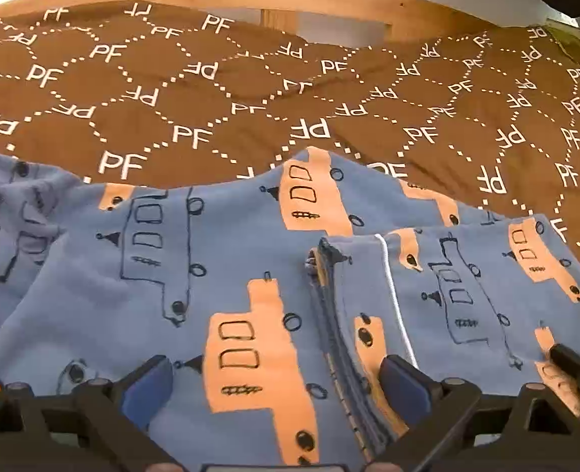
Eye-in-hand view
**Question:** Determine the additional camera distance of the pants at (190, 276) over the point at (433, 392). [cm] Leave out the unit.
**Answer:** 9

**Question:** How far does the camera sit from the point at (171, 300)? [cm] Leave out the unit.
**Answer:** 18

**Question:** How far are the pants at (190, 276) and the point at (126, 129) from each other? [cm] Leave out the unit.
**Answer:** 15

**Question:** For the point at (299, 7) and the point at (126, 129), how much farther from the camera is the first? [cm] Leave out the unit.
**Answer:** 17

